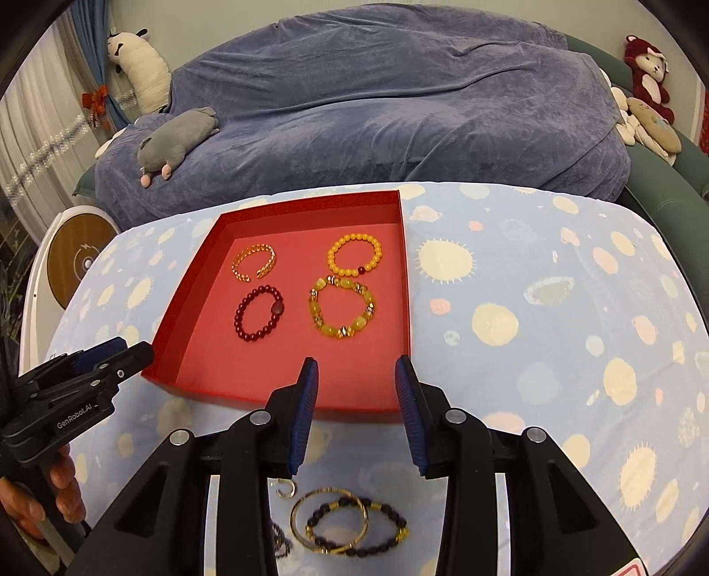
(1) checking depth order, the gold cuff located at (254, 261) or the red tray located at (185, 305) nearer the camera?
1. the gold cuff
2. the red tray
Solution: 2
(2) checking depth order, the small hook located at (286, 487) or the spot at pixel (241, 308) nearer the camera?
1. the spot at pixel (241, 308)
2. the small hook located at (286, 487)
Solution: 2
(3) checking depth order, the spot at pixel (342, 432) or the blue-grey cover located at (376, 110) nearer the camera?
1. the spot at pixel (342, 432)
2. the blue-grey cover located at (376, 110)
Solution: 1
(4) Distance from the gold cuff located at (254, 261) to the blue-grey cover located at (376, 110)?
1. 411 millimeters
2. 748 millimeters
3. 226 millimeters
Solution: 2
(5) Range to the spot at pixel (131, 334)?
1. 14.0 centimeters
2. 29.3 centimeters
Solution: 2
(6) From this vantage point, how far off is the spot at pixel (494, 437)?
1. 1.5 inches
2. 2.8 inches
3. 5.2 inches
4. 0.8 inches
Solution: 2
